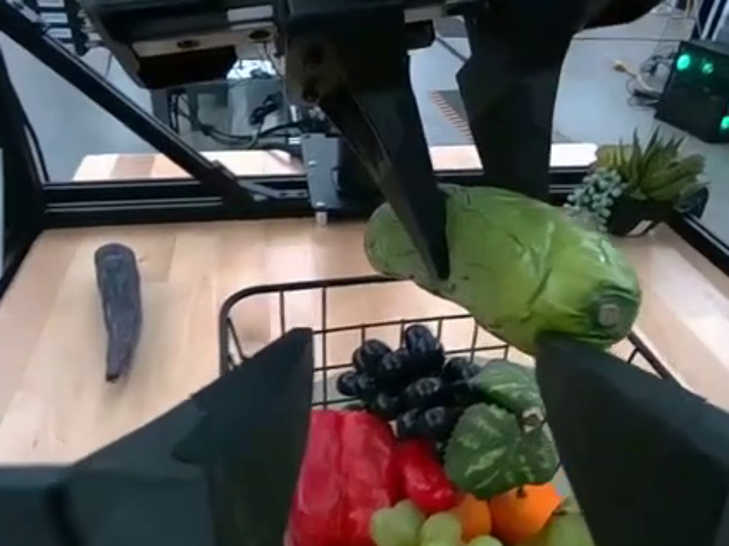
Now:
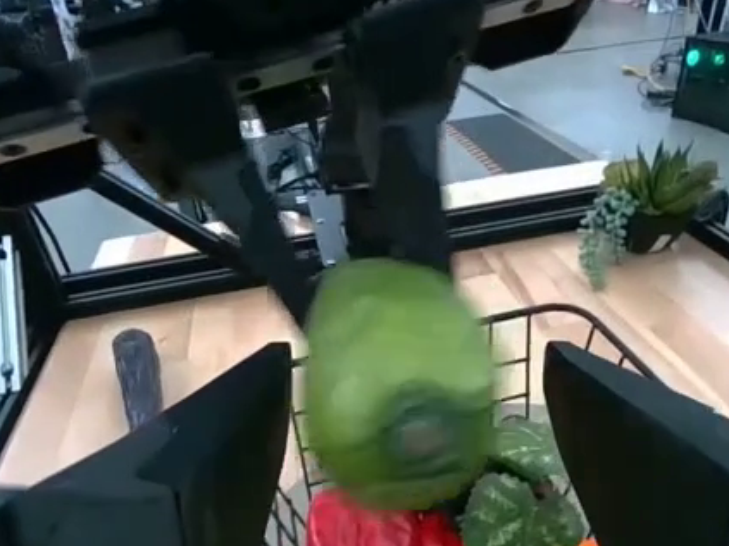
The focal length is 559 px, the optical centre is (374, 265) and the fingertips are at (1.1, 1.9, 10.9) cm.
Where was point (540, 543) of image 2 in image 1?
[517, 471]
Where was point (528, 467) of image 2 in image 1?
[516, 401]
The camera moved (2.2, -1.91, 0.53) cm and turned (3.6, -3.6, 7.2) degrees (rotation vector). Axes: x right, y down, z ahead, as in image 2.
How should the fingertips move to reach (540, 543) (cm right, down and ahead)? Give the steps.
Match in image 1: (517, 471)
Lens distortion: small
Corrected for the turn = (517, 471) rotated by (-3.6, 3.6, -7.2) degrees = (587, 494)
Parallax in y = 494 - 543 = -49 px
Pixels from centre = 494 - 265 = 229 px
Depth = (focal length * move down - pixels from centre * move ahead) / parallax = (559 * (-1.91) - 229 * 0.53) / (-49) = (-1067.69 - 121.37) / (-49) = -1189.06 / (-49) = 24.3 cm
Right of the camera = (x - centre x) * depth / focal length = (540 - 374) * 24.3 / 559 = 7.2 cm
Down from the camera = (y - centre y) * depth / focal length = (543 - 265) * 24.3 / 559 = 12.1 cm
From the fingertips = (right, down, depth) - fingertips = (7.2, 12.1, 24.3) - (1.1, 1.9, 10.9) = (6.1, 10.2, 13.4) cm
Between the fingers? no
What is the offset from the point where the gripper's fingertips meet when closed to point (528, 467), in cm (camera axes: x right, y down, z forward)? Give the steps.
Match in image 1: (516, 401)
Lens distortion: small
Corrected for the turn = (516, 401) rotated by (-3.6, 3.6, -7.2) degrees = (576, 420)
Parallax in x = 576 - 528 = 48 px
Pixels from centre = 576 - 374 = 202 px
Depth = (focal length * move right - pixels from centre * move ahead) / parallax = (559 * 2.2 - 202 * 0.53) / 48 = (1229.8 - 107.06) / 48 = 1122.74 / 48 = 23.4 cm
Right of the camera = (x - centre x) * depth / focal length = (528 - 374) * 23.4 / 559 = 6.4 cm
Down from the camera = (y - centre y) * depth / focal length = (467 - 265) * 23.4 / 559 = 8.5 cm
From the fingertips = (right, down, depth) - fingertips = (6.4, 8.5, 23.4) - (1.1, 1.9, 10.9) = (5.3, 6.6, 12.5) cm
Between the fingers? no
